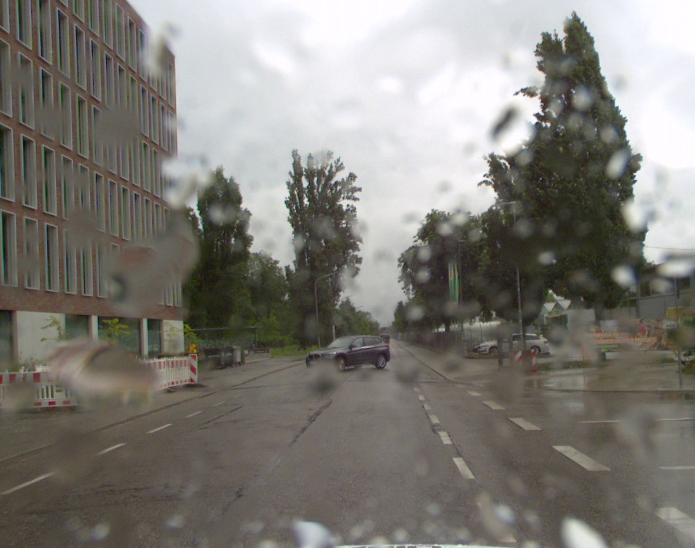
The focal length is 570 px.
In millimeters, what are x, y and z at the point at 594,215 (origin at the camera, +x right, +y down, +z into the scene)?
(9825, -2248, 22212)

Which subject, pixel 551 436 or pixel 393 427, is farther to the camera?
pixel 393 427

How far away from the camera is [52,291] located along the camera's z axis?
26.4 meters

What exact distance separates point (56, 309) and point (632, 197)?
81.3ft

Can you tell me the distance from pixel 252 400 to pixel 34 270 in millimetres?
16544

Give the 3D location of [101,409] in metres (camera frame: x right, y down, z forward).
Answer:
(-5.82, 3.24, 13.89)

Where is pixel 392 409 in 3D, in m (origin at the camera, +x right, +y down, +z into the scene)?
(0.90, 2.60, 10.83)

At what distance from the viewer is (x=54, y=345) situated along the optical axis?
77.3 ft

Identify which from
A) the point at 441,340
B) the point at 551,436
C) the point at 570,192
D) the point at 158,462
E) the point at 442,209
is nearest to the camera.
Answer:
the point at 158,462

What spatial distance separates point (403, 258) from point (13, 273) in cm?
3237

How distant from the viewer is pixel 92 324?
29185mm

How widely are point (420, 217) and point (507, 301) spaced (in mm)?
18008

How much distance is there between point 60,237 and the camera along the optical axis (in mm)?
27328

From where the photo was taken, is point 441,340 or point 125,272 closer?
point 125,272

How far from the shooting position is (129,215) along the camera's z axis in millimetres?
33895

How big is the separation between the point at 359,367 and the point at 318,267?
56.1 m

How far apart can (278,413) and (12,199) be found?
19.2m

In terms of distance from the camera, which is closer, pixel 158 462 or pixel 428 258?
pixel 158 462

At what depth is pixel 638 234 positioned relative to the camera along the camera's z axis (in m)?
22.1

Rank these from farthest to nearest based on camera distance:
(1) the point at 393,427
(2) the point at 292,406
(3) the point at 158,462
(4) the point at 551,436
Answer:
1. (2) the point at 292,406
2. (1) the point at 393,427
3. (4) the point at 551,436
4. (3) the point at 158,462

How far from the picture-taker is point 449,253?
47.9 m

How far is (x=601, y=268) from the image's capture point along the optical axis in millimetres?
21447

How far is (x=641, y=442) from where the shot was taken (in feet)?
22.8
